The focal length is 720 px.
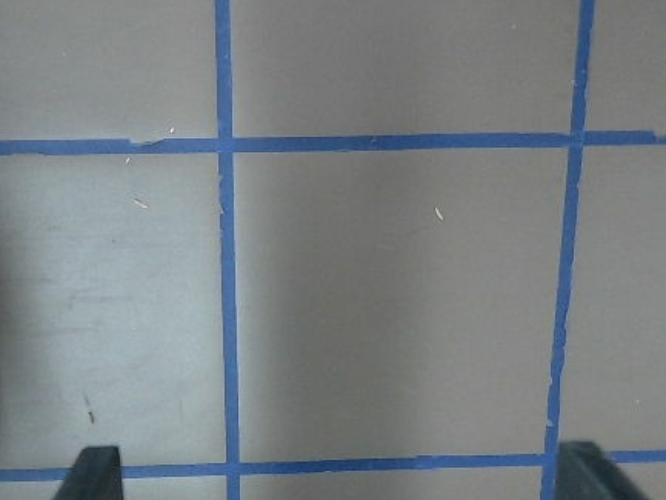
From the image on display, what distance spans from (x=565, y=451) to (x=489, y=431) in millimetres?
409

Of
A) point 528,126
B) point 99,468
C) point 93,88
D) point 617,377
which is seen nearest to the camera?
point 99,468

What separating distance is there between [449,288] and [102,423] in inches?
10.51

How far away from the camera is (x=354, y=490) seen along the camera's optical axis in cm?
53.2

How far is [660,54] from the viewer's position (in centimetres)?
48.9

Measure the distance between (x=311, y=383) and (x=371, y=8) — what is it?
0.845 ft

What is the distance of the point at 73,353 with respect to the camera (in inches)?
19.47

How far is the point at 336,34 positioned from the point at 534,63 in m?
0.132

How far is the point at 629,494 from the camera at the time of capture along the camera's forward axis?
124 mm

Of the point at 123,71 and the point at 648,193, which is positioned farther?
the point at 648,193

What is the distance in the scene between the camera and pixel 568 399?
0.534 m

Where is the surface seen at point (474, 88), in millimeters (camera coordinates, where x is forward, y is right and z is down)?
(489, 93, -106)

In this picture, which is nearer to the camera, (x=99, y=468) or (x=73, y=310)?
(x=99, y=468)

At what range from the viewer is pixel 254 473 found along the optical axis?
20.56 inches

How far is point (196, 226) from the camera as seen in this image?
1.600 ft

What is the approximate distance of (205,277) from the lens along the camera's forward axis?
1.622 ft

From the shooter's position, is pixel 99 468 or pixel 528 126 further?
pixel 528 126

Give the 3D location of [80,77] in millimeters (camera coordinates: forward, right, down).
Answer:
(464, -164, -112)

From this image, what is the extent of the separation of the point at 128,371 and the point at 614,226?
35.3 centimetres

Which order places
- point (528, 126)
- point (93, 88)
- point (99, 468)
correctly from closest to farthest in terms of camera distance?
1. point (99, 468)
2. point (93, 88)
3. point (528, 126)

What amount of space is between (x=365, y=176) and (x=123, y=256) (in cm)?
17.4

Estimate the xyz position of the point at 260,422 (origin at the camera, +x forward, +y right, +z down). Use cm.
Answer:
(51.6, -5.3, 12.5)

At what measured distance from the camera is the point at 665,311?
0.525m
